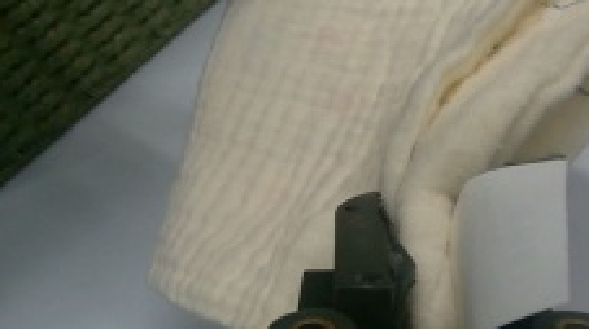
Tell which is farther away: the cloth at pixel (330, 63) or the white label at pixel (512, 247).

The cloth is farther.

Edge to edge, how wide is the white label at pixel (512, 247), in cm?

I'd put it at 1.5 centimeters.

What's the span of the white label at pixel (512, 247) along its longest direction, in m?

Somewhere around 0.022 meters.

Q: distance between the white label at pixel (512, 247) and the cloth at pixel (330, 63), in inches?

approx 3.5 inches

